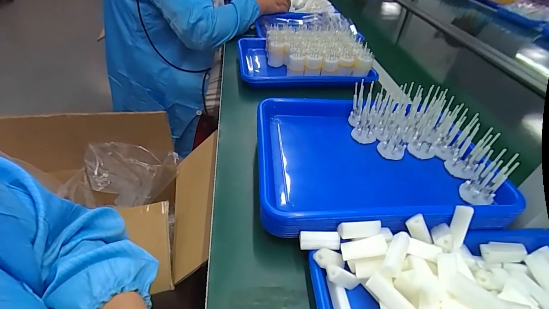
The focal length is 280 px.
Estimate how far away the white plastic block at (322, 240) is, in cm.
32.1
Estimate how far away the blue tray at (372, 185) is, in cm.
43.1
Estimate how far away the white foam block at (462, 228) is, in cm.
32.4
